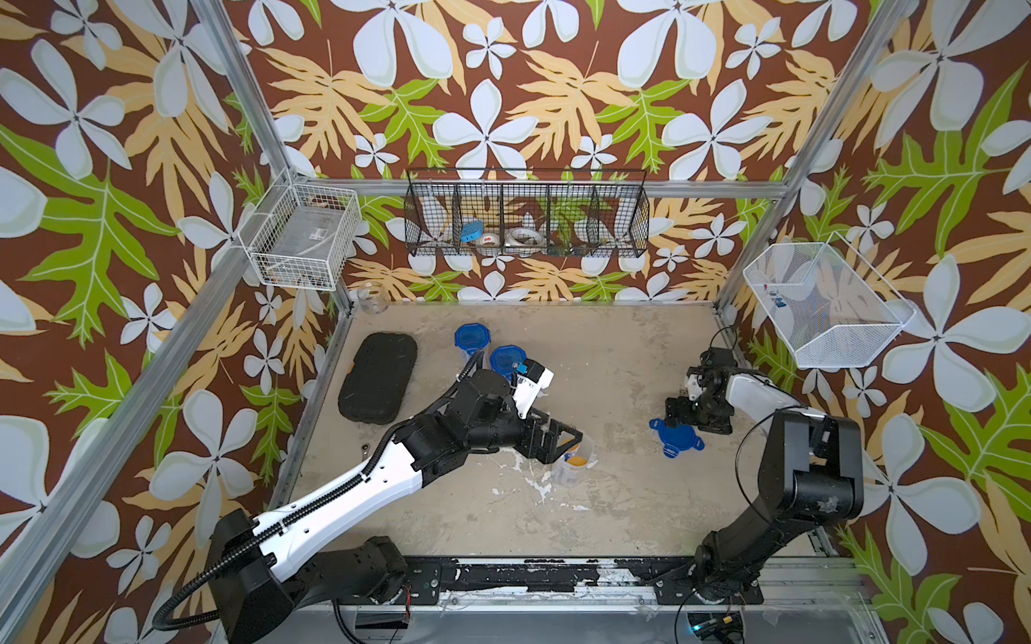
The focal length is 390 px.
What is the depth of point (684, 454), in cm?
92.9
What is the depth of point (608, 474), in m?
0.897
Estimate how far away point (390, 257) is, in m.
1.141
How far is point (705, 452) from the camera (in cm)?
93.4
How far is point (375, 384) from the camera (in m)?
0.966
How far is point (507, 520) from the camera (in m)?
0.836
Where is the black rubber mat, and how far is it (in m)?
(373, 388), 0.964 m
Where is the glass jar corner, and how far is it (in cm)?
(374, 298), 124.3 cm
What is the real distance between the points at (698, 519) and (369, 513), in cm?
69.4
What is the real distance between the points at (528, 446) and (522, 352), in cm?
35.7
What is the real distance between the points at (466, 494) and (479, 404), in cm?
42.4
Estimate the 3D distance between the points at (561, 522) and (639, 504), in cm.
17.6
